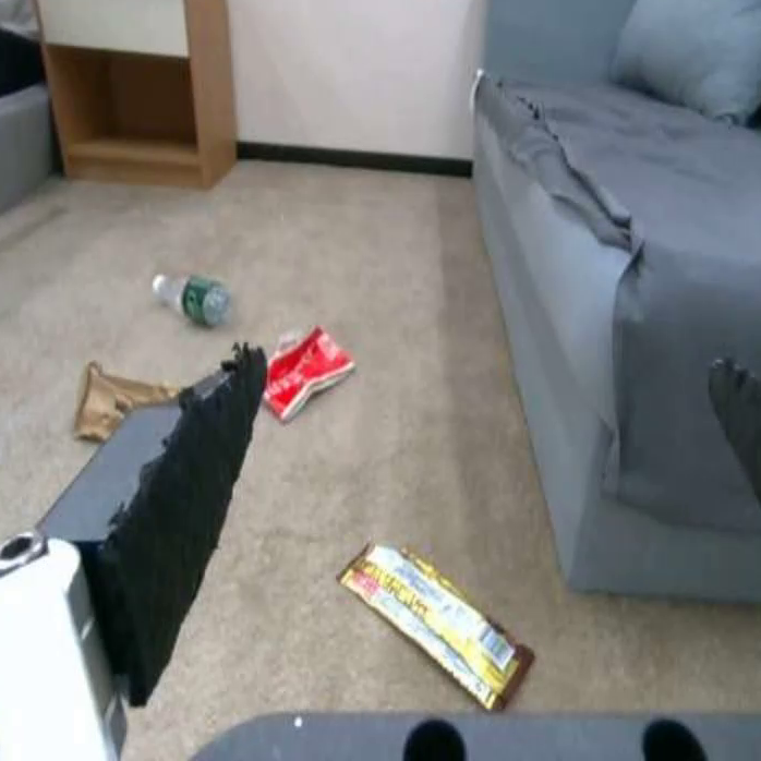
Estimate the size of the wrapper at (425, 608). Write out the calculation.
Actual span ≈ 20.0 cm
Endpoints: (362, 553), (512, 684)
Span in the image = sqrt((512 - 362)^2 + (684 - 553)^2) = 199 px
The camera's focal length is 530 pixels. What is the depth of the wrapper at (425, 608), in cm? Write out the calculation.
Depth = focal length * actual span / span in the image = 530 * 20.0 / 199 = 53.3 cm
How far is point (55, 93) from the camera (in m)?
1.431
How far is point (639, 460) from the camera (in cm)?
45.9
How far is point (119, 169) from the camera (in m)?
1.523
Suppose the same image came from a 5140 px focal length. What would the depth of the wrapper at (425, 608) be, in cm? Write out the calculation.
Depth = focal length * actual span / span in the image = 5140 * 20.0 / 199 = 516.6 cm
